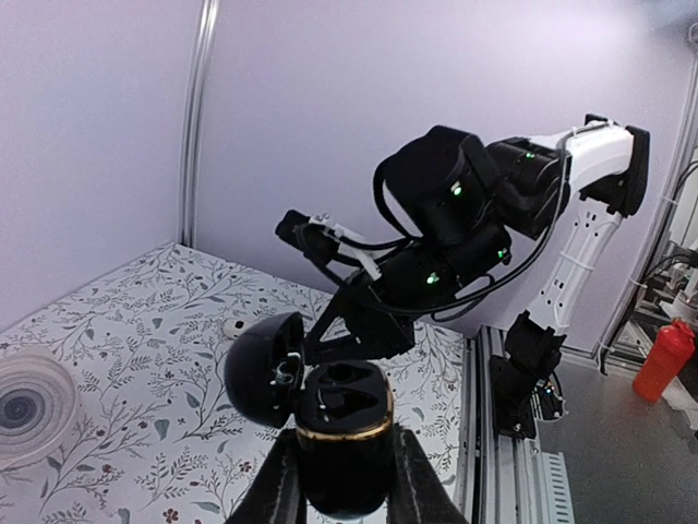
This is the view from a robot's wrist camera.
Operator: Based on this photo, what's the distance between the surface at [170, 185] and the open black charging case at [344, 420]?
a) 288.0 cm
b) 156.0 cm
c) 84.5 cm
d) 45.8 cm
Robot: c)
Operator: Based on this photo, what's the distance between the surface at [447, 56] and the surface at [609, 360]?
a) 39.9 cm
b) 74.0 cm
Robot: b)
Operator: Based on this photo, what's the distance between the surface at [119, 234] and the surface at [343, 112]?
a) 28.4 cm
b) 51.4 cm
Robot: b)
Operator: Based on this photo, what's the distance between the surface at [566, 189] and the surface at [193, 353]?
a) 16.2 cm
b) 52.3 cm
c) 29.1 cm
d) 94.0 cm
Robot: b)
